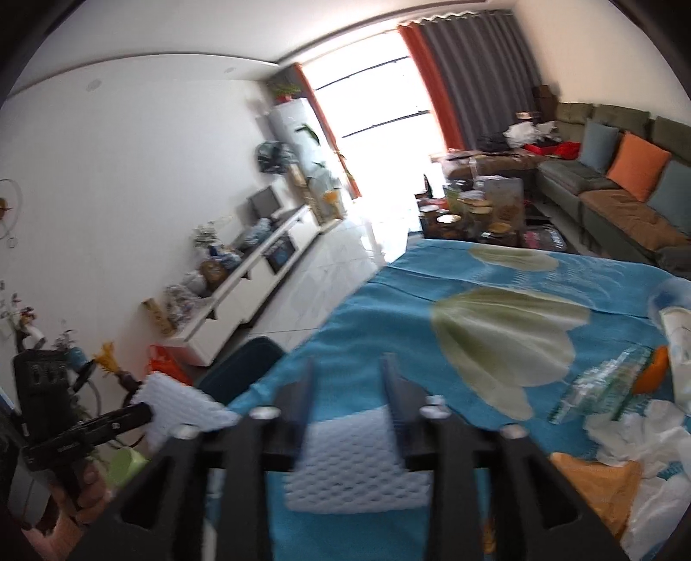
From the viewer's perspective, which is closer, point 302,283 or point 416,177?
point 302,283

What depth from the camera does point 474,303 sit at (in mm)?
245

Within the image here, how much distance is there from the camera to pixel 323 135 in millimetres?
3026

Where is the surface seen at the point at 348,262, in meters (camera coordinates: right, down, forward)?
(0.006, -0.301, 2.206)

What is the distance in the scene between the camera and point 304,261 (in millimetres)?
2569

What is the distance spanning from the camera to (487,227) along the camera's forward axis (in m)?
0.831

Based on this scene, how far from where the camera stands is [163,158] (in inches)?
60.81

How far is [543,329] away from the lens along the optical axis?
18.5 centimetres

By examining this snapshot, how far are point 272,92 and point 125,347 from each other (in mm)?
3693

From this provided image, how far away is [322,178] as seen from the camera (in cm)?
308.6

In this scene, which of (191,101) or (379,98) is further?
(379,98)

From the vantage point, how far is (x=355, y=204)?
3570 millimetres

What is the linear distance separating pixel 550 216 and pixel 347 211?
2.504 metres

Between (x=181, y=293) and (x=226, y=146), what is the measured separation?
5.450 feet

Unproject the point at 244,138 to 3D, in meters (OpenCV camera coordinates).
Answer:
(-1.159, -1.803, 2.429)

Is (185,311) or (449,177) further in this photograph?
(449,177)

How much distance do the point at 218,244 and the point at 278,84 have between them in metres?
2.633
